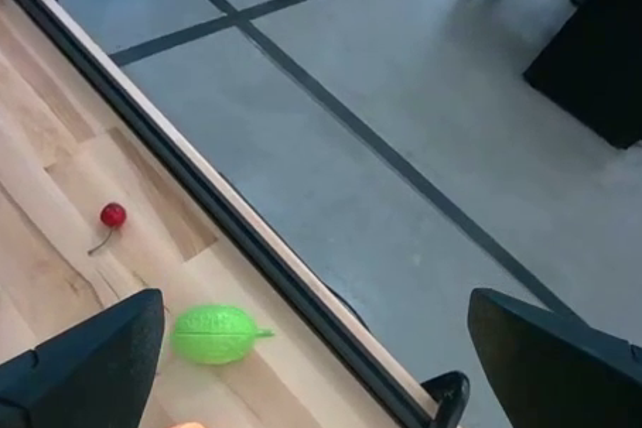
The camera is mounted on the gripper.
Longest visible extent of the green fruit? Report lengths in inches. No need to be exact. 3 in.
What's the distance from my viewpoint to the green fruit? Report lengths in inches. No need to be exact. 14 in.
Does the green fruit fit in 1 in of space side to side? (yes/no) No.
